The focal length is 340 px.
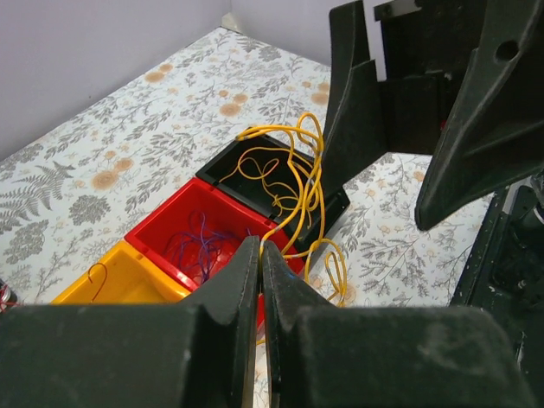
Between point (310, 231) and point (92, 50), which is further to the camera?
point (92, 50)

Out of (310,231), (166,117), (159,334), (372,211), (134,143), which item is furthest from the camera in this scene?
(166,117)

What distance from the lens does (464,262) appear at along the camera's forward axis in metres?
0.464

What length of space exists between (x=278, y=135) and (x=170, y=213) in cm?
27.0

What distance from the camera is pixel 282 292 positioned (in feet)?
0.282

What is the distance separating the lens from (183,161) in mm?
568

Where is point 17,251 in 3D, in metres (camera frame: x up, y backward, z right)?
(-0.067, -0.458, -0.354)

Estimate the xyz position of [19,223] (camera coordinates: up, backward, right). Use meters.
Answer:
(-0.029, -0.488, -0.374)

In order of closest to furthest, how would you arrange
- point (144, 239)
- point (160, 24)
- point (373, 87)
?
point (373, 87) < point (144, 239) < point (160, 24)

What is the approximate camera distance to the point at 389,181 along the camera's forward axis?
1.801 feet

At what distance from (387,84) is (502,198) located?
420mm

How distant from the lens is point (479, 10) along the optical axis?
16.7cm

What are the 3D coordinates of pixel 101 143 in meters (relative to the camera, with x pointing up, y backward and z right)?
(0.107, -0.591, -0.302)

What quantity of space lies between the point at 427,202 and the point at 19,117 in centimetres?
65.9

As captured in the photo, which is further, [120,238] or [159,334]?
[120,238]

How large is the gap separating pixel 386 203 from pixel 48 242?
498 mm

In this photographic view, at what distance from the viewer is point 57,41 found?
555 mm

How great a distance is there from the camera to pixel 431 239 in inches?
19.12

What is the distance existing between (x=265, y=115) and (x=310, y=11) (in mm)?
288

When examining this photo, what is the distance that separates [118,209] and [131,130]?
17.9 centimetres

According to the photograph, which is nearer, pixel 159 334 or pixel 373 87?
pixel 159 334

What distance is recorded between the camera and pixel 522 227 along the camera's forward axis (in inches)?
18.19

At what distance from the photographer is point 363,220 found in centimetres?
50.2
